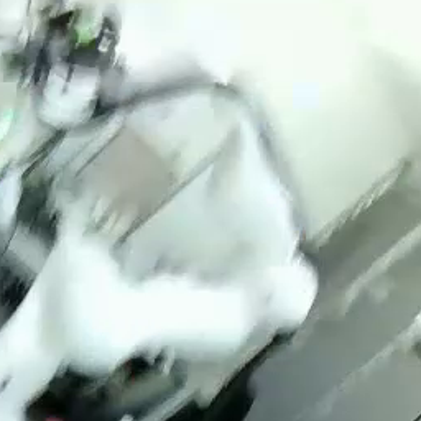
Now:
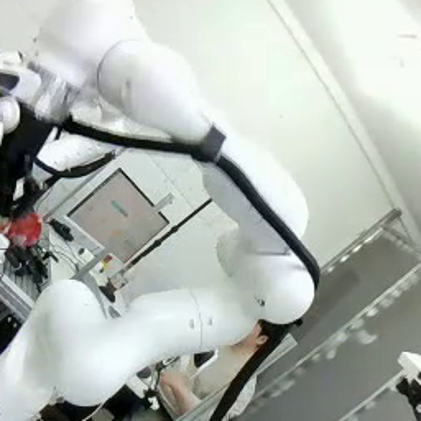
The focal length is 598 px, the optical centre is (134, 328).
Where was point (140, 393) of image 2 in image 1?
[152, 354]
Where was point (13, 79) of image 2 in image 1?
moved
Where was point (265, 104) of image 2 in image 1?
[274, 57]
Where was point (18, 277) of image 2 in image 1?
[29, 235]
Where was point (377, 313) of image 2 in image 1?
[389, 266]
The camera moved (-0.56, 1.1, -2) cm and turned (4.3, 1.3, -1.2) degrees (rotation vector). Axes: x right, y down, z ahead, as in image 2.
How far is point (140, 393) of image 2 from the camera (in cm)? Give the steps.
Match in image 1: (152, 354)
Lens distortion: small
With the camera's turn undone = (152, 354) rotated by (-4.3, -1.3, 1.2) degrees = (137, 399)
Disparity in y = 399 - 393 = 6 px, too small to triangulate
Estimated depth ≈ 231.4 cm
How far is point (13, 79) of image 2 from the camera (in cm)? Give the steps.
Match in image 1: it moved, so can't triangulate
Estimated depth ≈ 65.9 cm
